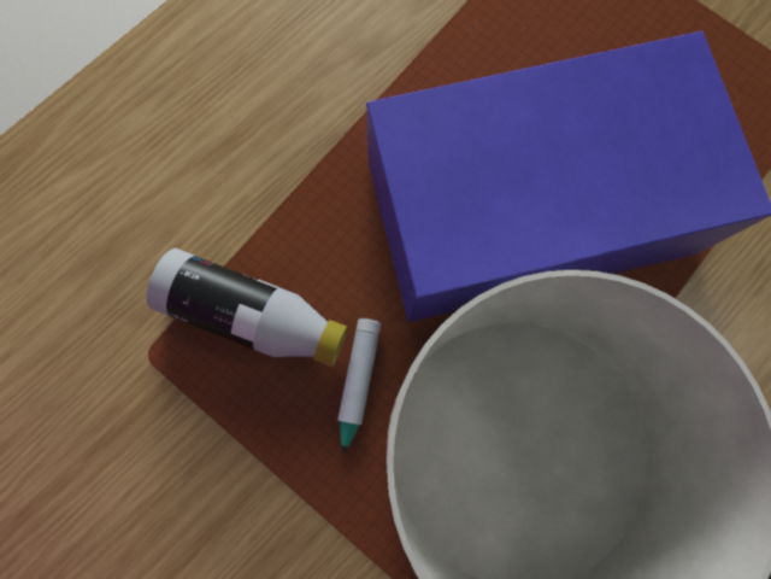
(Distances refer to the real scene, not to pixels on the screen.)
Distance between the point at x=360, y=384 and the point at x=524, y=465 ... 13cm
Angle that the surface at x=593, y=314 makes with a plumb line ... 1°
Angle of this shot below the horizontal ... 78°
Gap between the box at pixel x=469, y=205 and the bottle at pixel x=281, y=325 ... 4cm
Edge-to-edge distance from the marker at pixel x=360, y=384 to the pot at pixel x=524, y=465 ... 2cm
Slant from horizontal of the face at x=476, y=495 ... 0°
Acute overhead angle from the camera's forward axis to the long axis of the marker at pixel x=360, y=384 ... 7°
